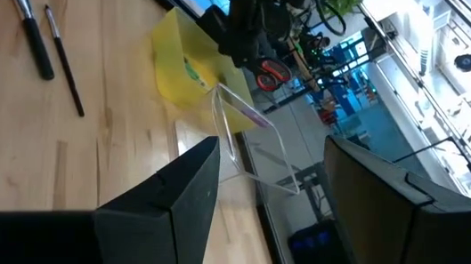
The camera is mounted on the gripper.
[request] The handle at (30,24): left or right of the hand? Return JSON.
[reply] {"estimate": "left"}
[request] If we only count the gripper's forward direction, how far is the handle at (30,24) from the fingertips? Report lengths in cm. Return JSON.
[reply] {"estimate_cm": 22.7}
